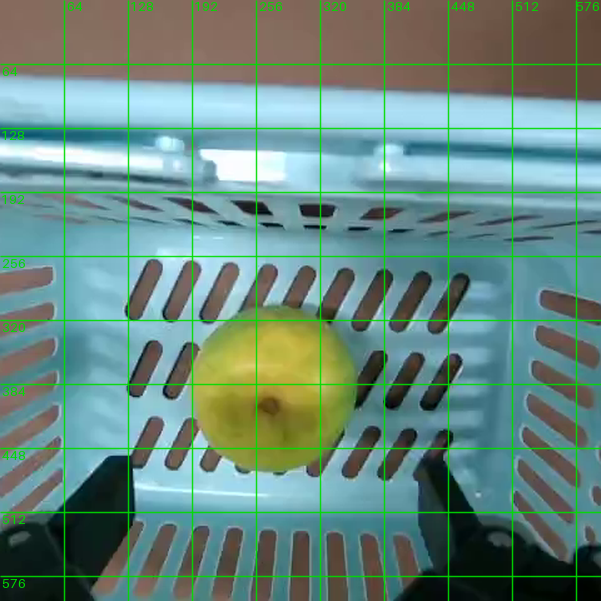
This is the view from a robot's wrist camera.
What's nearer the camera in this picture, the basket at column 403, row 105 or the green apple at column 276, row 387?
In the depth comparison of the basket at column 403, row 105 and the green apple at column 276, row 387, the closer one is the basket.
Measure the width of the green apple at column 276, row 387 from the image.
The breadth of the green apple at column 276, row 387 is about 7.9 centimetres.
